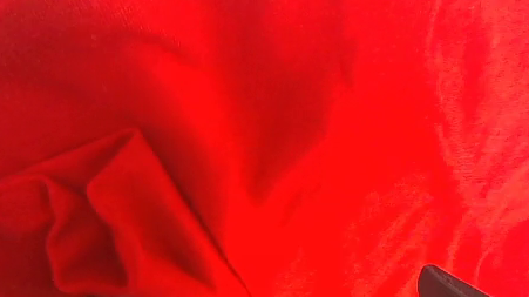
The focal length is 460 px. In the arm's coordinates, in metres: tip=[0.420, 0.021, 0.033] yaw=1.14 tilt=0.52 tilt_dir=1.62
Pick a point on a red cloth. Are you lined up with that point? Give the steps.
Red cloth: pixel (234, 129)
Where the gripper would land: (275, 253)
Offset right in the picture ~ -0.010 m
Offset up in the picture ~ 0.045 m
Picture right, in the arm's axes = (cos(yaw), sin(yaw)) = (cos(1.14), sin(1.14)) = (0.418, 0.909)
Picture up, in the arm's axes = (-sin(yaw), cos(yaw)) = (-0.909, 0.418)
Move = offset right * picture right + offset up * picture up = -0.010 * (0.418, 0.909) + 0.045 * (-0.909, 0.418) = (-0.045, 0.010) m
Target = tip + move = (0.420, 0.021) + (-0.045, 0.010) = (0.375, 0.031) m
Length of the move = sqrt((-0.045)**2 + 0.010**2) = 0.046 m
Lined up (within 0.02 m)? 0.046 >= 0.02, so no
